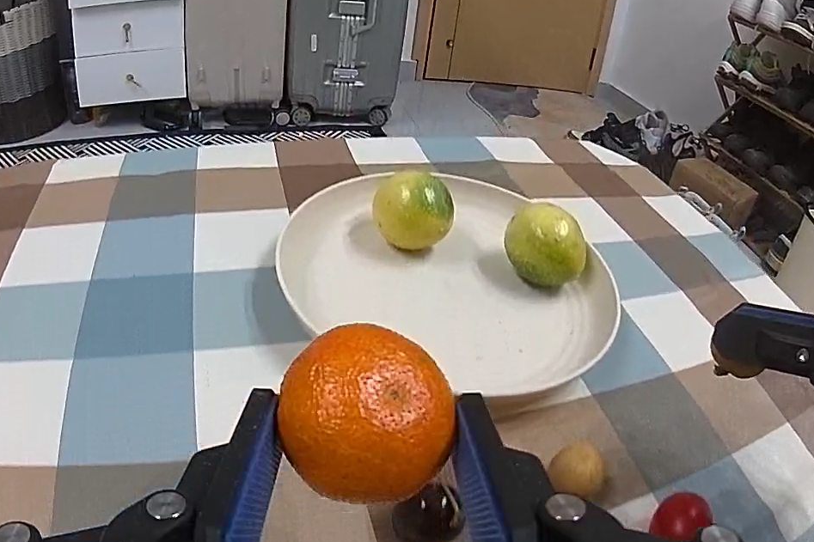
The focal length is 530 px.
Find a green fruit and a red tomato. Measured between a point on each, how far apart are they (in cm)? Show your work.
Green fruit: pixel (411, 208), depth ≈ 38.5 cm
Red tomato: pixel (682, 514), depth ≈ 21.3 cm
Difference across the image ≈ 21.3 cm
Depth difference = 38.5 - 21.3 = 17.2 cm
Total distance = √(difference across the image² + depth difference²) = √(21.3² + 17.2²) = 27.4 cm
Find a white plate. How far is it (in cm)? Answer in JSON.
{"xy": [501, 336], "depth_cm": 34.9}
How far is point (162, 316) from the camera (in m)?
0.337
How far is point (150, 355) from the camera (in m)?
0.309
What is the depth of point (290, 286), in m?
0.333
